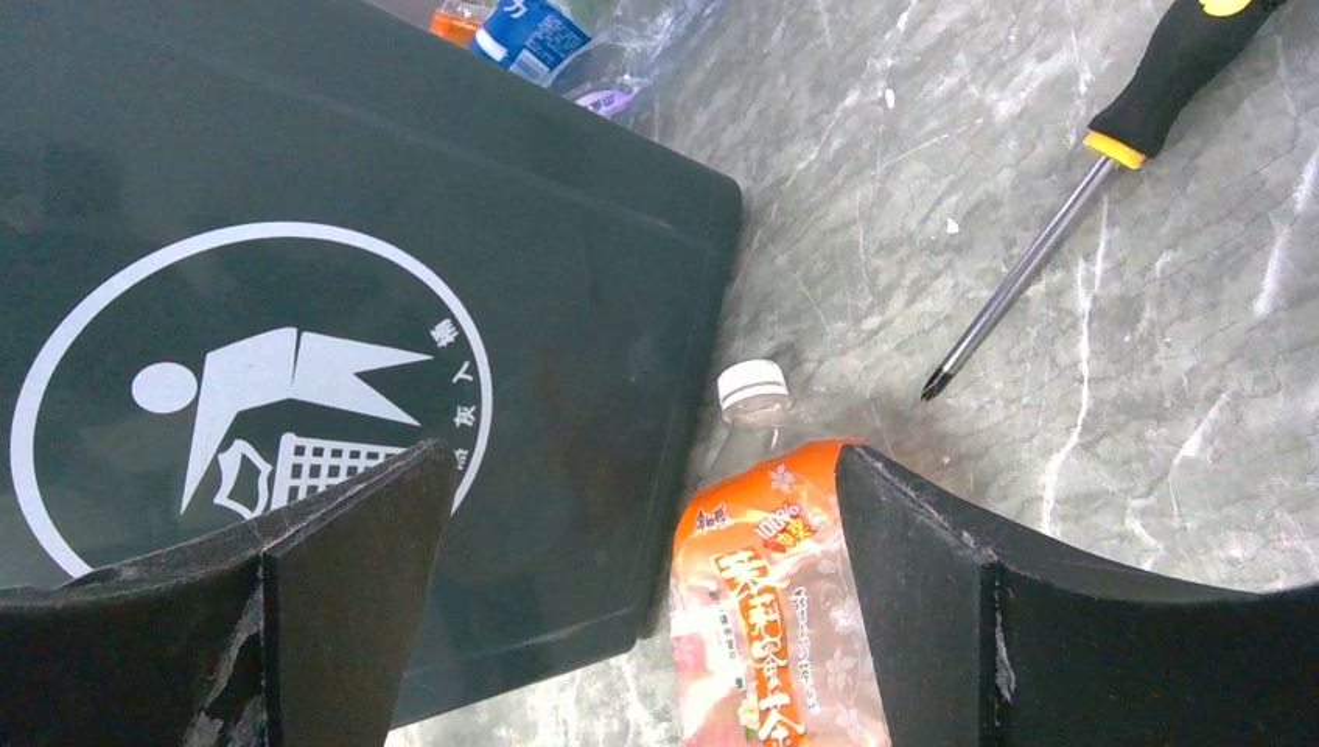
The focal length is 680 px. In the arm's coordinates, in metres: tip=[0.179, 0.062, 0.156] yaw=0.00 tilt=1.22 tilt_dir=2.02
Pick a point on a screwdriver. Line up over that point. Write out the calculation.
Screwdriver: pixel (1193, 38)
Where the gripper would land: (975, 458)
Gap right in the picture ≈ 0.080 m
Gap up in the picture ≈ 0.116 m
Picture right, in the arm's axes = (cos(yaw), sin(yaw)) = (cos(0.00), sin(0.00)) = (1.000, 0.000)
Picture up, in the arm's axes = (-sin(yaw), cos(yaw)) = (0.000, 1.000)
Move = gap right · picture right + gap up · picture up = 0.080 · (1.000, 0.000) + 0.116 · (0.000, 1.000) = (0.080, 0.116) m
Target = tip + move = (0.179, 0.062) + (0.080, 0.116) = (0.259, 0.178) m
Length of the move = √(0.080² + 0.116²) = 0.141 m
Lined up already (within 0.02 m)? 0.141 ≥ 0.02, so no
